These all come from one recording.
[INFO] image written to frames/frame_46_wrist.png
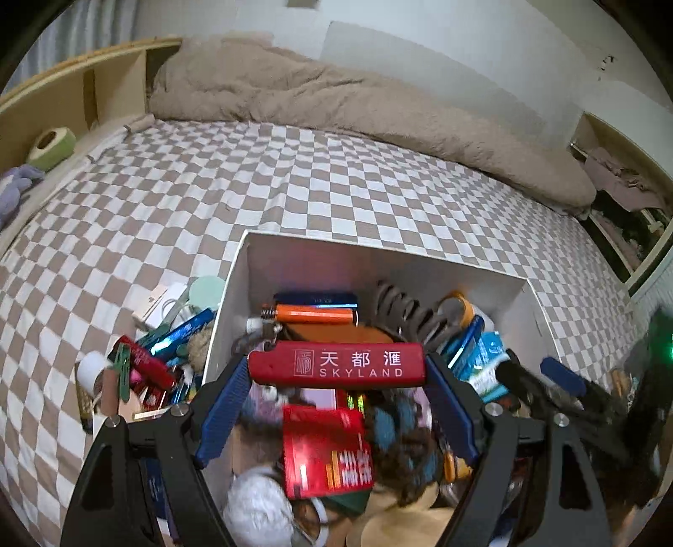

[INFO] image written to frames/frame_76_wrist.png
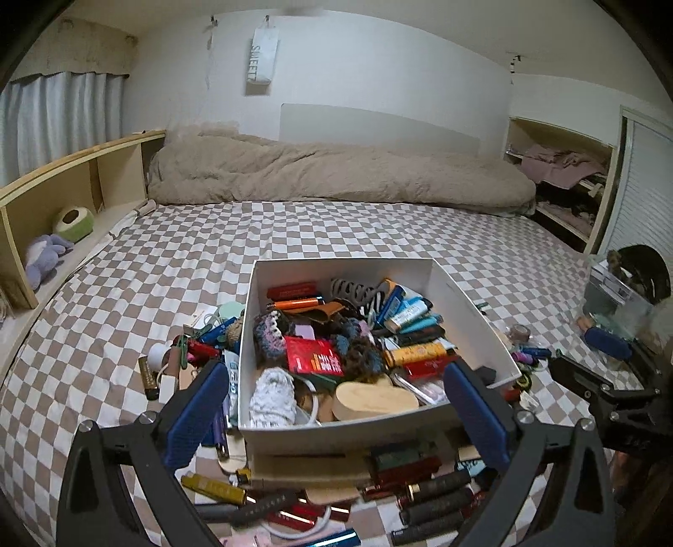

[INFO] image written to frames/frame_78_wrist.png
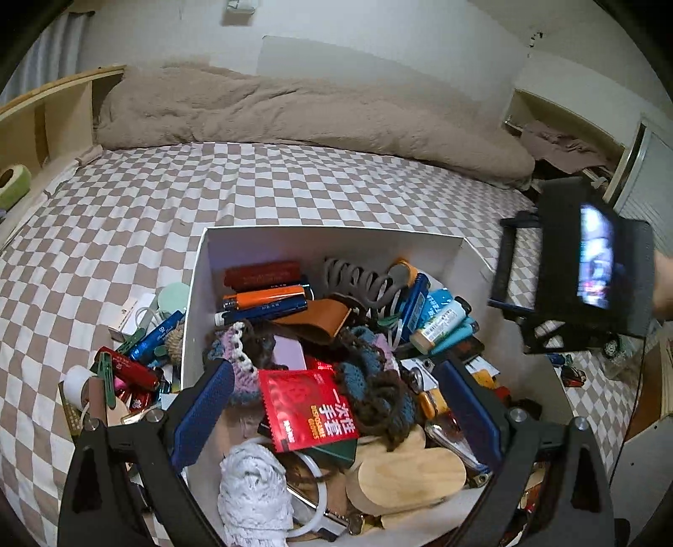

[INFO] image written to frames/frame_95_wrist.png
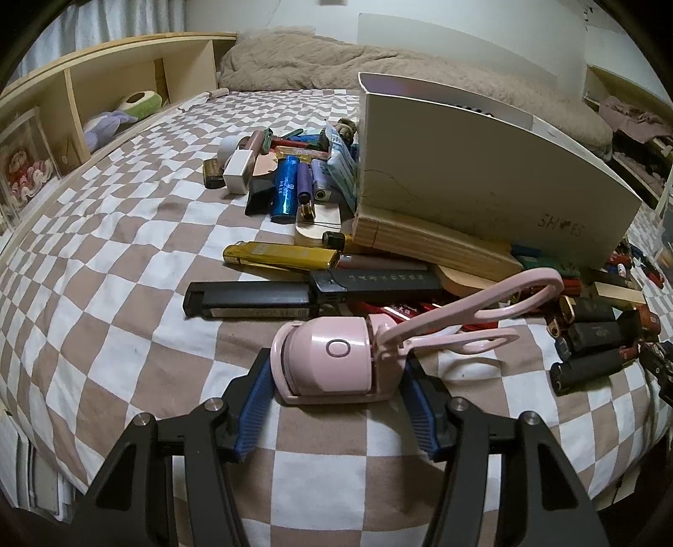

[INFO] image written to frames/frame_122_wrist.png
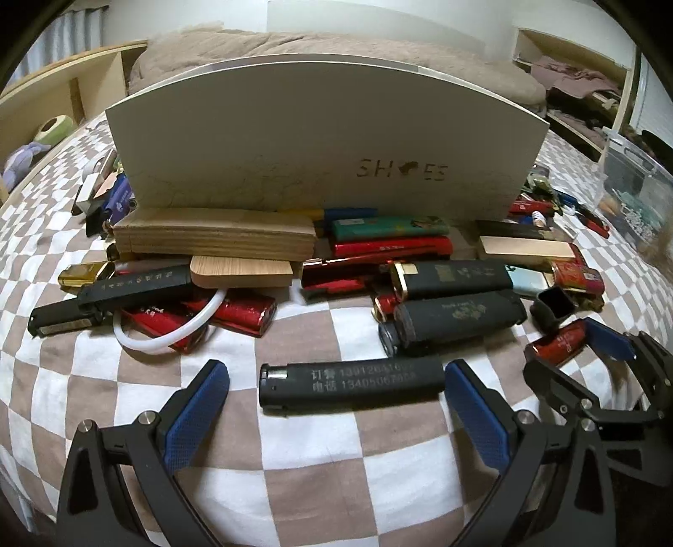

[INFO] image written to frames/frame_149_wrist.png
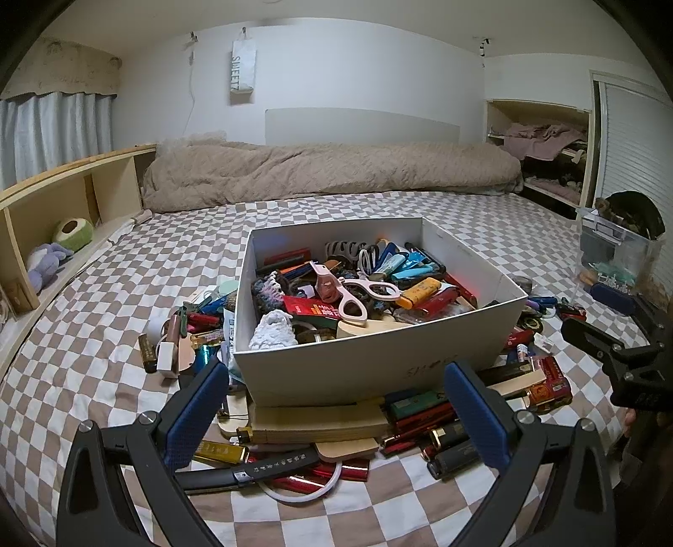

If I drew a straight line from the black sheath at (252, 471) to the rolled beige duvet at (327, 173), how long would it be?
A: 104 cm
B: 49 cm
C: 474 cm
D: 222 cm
A
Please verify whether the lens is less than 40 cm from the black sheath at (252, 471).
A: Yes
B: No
A
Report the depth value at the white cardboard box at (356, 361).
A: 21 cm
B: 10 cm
A
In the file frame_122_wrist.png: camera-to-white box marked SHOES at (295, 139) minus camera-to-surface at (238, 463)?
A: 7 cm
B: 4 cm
B
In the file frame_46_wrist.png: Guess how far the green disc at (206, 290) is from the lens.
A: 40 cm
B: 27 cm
B
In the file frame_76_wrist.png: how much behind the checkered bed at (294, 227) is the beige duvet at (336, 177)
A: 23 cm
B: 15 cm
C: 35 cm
A
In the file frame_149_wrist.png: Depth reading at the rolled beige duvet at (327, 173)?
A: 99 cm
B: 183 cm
A
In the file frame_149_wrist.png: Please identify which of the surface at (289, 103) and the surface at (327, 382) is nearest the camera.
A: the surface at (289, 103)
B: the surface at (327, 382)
B
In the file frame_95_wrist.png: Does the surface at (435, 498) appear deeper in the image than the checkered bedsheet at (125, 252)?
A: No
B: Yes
A
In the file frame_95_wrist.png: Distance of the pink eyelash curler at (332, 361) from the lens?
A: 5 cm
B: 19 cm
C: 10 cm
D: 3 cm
C
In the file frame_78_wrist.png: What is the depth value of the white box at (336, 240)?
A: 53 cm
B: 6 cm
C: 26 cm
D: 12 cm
C
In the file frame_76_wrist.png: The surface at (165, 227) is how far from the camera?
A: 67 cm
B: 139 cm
A
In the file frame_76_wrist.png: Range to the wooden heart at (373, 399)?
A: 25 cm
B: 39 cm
A
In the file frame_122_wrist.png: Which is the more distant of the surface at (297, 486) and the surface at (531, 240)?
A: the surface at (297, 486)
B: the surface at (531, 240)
B
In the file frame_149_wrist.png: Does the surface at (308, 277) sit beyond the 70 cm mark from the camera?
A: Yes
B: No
B
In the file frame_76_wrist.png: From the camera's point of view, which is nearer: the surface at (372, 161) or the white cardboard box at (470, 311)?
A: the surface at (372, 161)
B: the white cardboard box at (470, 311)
B
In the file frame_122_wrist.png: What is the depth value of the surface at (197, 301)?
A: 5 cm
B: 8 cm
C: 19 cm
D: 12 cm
D
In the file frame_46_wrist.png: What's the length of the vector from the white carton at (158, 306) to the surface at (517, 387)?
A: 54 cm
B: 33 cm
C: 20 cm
B
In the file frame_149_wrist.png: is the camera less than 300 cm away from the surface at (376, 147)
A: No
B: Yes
B
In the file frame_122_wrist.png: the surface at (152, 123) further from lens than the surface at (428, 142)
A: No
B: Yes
A
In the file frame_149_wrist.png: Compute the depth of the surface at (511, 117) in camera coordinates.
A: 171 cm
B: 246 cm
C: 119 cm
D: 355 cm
C
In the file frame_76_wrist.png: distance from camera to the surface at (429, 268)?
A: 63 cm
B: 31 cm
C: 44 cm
C
